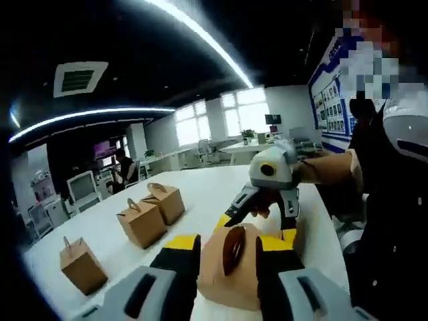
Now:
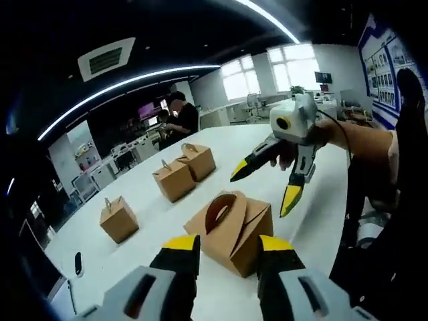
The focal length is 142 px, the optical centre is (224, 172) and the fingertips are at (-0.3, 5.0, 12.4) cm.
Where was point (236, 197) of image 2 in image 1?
[245, 230]
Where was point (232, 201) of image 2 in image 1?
[242, 236]
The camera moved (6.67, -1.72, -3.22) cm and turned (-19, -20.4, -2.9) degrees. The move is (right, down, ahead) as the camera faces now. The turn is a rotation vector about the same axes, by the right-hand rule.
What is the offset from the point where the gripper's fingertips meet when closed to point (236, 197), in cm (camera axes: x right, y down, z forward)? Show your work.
Same point in image 1: (245, 230)
Lens distortion: small
Without the rotation = (245, 230) rotated by (19, 20.4, 2.9) degrees = (296, 185)
Disparity in x = 296 - 236 = 60 px
Pixels from centre = 296 - 224 = 72 px
Depth = (focal length × move right - pixels from centre × move ahead) / disparity = (142 × 6.67 - 72 × (-3.22)) / 60 = (947.14 - (-231.84)) / 60 = 1178.98 / 60 = 19.6 cm
Right of the camera = (x - centre x) × depth / focal length = (236 - 224) × 19.6 / 142 = 1.7 cm
Down from the camera = (y - centre y) × depth / focal length = (197 - 172) × 19.6 / 142 = 3.5 cm
From the fingertips = (right, down, depth) - fingertips = (1.7, 3.5, 19.6) - (-0.3, 5.0, 12.4) = (2.0, -1.5, 7.2) cm
If I closed now, would that point be between the fingertips? no
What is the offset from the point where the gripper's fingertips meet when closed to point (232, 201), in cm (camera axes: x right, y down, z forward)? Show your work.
Same point in image 1: (242, 236)
Lens distortion: small
Without the rotation = (242, 236) rotated by (19, 20.4, 2.9) degrees = (292, 191)
Disparity in x = 292 - 232 = 60 px
Pixels from centre = 292 - 224 = 68 px
Depth = (focal length × move right - pixels from centre × move ahead) / disparity = (142 × 6.67 - 68 × (-3.22)) / 60 = (947.14 - (-218.96)) / 60 = 1166.1 / 60 = 19.4 cm
Right of the camera = (x - centre x) × depth / focal length = (232 - 224) × 19.4 / 142 = 1.1 cm
Down from the camera = (y - centre y) × depth / focal length = (201 - 172) × 19.4 / 142 = 4.0 cm
From the fingertips = (right, down, depth) - fingertips = (1.1, 4.0, 19.4) - (-0.3, 5.0, 12.4) = (1.4, -1.0, 7.0) cm
If I closed now, would that point be between the fingertips? no
